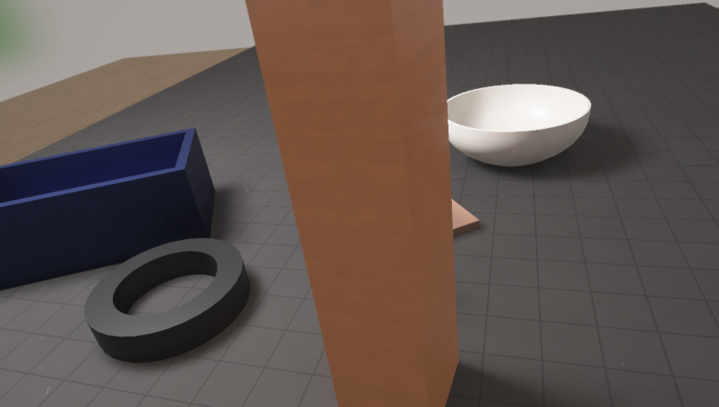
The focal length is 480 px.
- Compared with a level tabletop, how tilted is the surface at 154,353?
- 90°
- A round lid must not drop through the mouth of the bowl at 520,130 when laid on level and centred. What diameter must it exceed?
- 14.3 cm
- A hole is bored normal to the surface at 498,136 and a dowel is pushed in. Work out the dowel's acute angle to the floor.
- 3°
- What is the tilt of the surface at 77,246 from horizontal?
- 90°
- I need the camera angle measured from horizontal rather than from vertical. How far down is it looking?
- 29°
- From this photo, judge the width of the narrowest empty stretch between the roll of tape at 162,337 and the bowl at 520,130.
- 23.8 cm
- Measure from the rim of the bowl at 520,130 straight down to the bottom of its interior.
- 5.2 cm
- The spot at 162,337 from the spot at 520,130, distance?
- 43.2 cm
